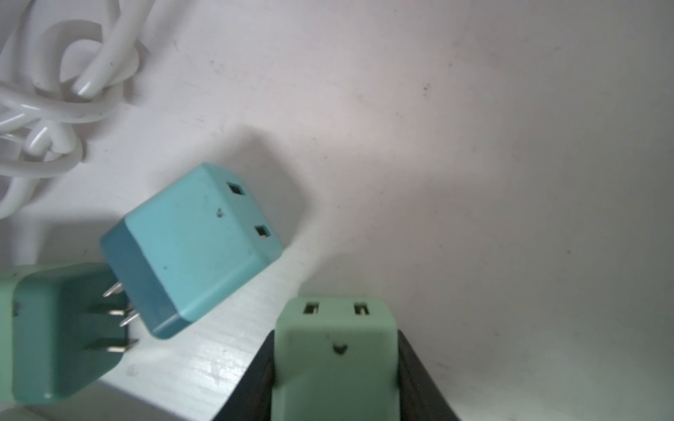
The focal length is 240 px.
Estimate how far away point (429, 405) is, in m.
0.060
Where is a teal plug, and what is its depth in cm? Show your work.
Location: (197, 247)
Endpoints: (154, 195), (224, 299)
Apparent size = √((224 − 154)² + (299 − 195)²) = 125 px
Physical size ≈ 3.9 cm
Depth = focal length × physical size ÷ apparent size = 240 × 3.9 ÷ 125 = 7.5 cm
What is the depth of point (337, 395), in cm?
7.0
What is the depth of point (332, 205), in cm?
9.7
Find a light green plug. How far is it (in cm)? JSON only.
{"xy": [334, 350], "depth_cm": 7.1}
